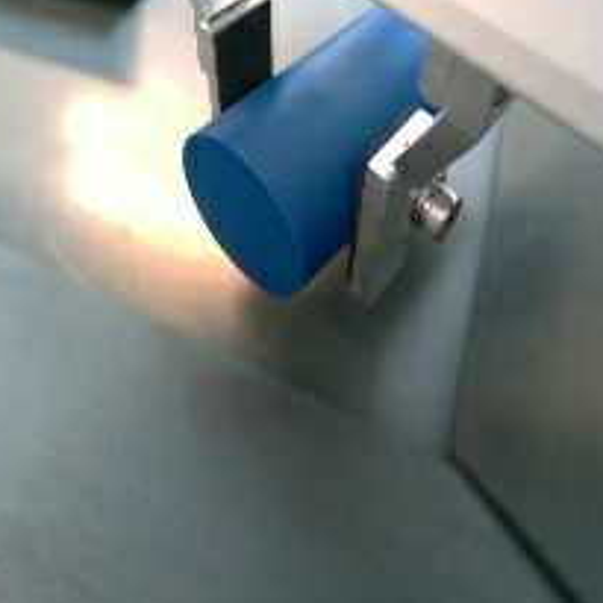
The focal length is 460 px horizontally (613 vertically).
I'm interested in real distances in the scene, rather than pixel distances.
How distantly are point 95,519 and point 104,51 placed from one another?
0.717 ft

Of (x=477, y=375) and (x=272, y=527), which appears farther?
(x=477, y=375)

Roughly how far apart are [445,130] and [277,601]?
0.08 m

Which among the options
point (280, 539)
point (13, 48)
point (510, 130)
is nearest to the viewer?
point (280, 539)

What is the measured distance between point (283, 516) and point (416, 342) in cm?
8.2

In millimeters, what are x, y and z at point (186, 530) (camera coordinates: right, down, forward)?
(-20, 30, 79)

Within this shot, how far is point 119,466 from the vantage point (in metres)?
0.09

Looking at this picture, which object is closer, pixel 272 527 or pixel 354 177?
pixel 272 527

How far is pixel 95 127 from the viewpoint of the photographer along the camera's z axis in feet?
0.69

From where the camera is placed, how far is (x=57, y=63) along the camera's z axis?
23.4 cm

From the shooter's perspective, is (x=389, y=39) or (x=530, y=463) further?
(x=389, y=39)

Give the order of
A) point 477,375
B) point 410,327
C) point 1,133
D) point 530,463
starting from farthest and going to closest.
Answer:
point 1,133, point 410,327, point 477,375, point 530,463

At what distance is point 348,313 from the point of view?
163mm

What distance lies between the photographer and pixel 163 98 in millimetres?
219

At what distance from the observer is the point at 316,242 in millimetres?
120

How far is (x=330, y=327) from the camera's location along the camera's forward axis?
161 millimetres

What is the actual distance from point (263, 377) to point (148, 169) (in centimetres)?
9.8

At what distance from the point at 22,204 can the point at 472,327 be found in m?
0.18

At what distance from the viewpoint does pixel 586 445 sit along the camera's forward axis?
10.3 centimetres

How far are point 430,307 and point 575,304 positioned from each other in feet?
0.16

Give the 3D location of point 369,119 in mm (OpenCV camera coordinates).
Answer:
(19, -38, 128)

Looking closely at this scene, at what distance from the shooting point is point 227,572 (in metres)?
0.07

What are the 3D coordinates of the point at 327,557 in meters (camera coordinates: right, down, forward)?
(0.005, 0.035, 0.084)
